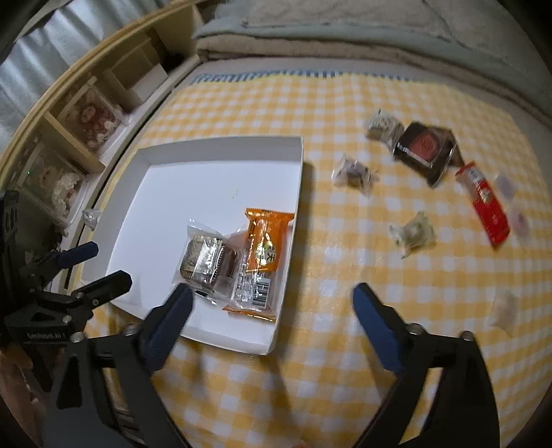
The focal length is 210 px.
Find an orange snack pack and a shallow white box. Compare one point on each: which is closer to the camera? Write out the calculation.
Orange snack pack: pixel (254, 296), depth ≈ 20.8 cm
Shallow white box: pixel (207, 181), depth ≈ 32.3 cm
Depths: 20.8 < 32.3
Answer: orange snack pack
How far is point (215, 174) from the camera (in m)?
0.326
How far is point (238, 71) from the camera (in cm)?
51.1
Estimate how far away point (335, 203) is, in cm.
26.7
